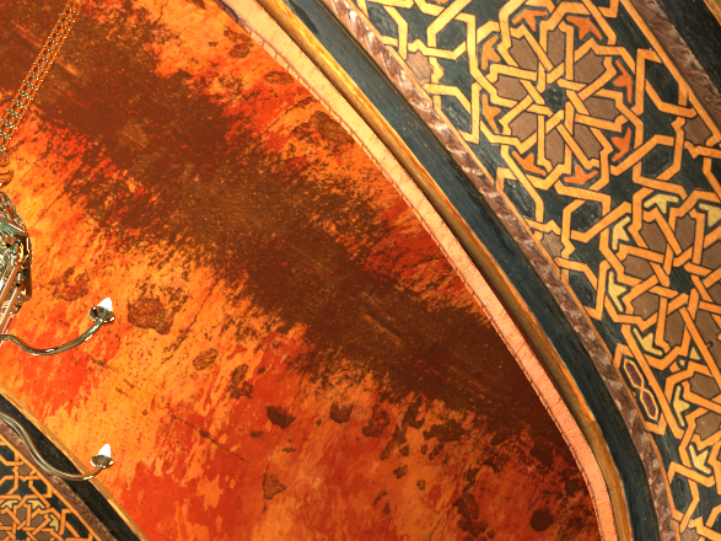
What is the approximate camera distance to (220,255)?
5297mm

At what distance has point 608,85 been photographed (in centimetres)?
322

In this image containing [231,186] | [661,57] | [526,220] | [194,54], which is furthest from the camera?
[231,186]

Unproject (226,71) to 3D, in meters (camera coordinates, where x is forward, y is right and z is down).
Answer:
(4.83, -0.55, -0.82)

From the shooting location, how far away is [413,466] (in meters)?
5.76

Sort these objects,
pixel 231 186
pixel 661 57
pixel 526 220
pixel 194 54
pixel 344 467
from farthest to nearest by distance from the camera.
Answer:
1. pixel 344 467
2. pixel 231 186
3. pixel 194 54
4. pixel 526 220
5. pixel 661 57

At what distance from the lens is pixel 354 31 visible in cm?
354

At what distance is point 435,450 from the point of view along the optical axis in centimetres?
582

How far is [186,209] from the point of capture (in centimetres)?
520

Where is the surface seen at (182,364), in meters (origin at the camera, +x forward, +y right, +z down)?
(5.23, -0.81, 0.45)

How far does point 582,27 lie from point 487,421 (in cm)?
314

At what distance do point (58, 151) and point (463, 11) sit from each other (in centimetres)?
229

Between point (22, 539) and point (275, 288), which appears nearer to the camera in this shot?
point (22, 539)

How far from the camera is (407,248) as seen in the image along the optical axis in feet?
17.7

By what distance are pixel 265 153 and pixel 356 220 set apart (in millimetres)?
529

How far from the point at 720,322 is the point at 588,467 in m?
0.67

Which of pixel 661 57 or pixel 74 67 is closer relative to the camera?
pixel 661 57

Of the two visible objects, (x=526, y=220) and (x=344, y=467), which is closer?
(x=526, y=220)

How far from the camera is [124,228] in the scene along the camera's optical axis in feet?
16.9

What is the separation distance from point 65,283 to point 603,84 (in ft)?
9.04

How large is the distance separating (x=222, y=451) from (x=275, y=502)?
0.35 metres

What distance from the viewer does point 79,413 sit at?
489 centimetres

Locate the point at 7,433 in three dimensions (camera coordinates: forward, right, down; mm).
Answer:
(4854, -1442, 707)
